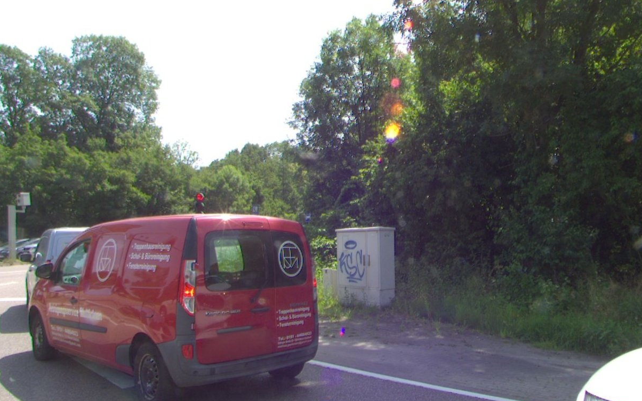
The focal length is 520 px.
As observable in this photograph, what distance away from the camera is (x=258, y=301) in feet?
16.4

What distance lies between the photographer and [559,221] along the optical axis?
11.2 meters

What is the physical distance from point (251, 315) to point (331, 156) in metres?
14.3

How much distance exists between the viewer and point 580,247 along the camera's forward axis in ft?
34.0

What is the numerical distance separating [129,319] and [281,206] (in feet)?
238

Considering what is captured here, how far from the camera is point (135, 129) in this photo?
65.5 meters

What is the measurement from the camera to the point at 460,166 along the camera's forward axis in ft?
42.2

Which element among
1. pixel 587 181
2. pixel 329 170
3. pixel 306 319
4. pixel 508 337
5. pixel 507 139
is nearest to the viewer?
pixel 306 319

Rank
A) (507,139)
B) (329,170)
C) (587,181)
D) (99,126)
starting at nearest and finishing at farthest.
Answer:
1. (587,181)
2. (507,139)
3. (329,170)
4. (99,126)

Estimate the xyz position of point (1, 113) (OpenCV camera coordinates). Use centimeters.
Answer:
(-4061, -1047, 7080)

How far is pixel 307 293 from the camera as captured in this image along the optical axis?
5.47 metres

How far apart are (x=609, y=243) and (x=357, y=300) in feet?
26.6

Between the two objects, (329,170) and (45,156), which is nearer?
(329,170)

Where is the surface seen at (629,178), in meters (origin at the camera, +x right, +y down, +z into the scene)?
(6.54, -0.46, 10.74)

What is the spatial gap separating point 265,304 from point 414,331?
429 centimetres

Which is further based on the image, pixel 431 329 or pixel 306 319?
pixel 431 329

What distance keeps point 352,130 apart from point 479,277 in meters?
11.5

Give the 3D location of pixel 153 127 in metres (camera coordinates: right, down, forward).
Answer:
(-22.28, -9.26, 72.82)

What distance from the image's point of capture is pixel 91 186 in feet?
169

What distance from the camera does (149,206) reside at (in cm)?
5599

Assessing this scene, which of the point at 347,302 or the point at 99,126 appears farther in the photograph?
the point at 99,126

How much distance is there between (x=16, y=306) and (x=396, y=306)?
8948mm

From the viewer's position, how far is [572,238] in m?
10.2
